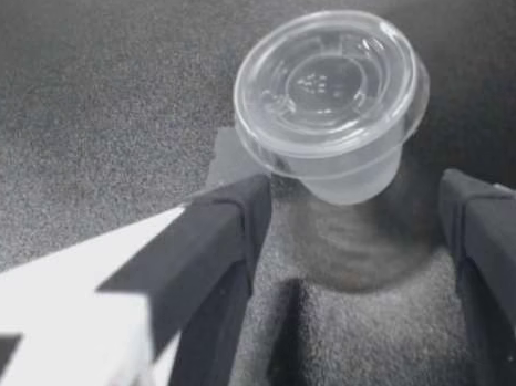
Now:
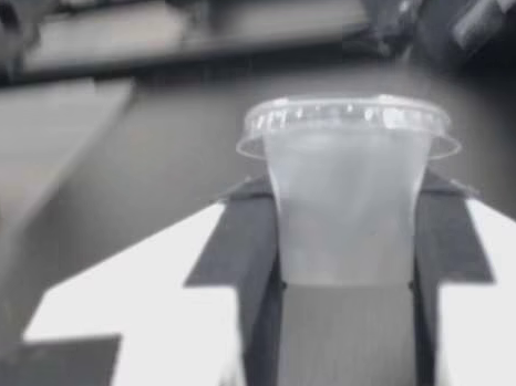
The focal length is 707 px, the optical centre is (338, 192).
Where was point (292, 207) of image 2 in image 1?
moved
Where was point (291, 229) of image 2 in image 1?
moved
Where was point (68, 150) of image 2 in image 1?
out of view
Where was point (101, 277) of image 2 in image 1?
on the gripper
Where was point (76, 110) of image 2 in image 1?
out of view
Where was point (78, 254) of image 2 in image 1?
out of view
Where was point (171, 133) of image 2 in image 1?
out of view
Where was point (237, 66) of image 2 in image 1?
out of view
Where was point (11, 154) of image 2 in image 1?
out of view
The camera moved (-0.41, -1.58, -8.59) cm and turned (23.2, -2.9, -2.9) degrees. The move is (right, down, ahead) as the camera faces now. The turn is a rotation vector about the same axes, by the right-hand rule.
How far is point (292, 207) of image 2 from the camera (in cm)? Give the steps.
Same point in image 1: it moved, so can't triangulate
Depth by eye ≈ 9.9 cm
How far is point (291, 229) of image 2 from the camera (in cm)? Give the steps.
Same point in image 1: it moved, so can't triangulate
Depth by eye ≈ 10.0 cm
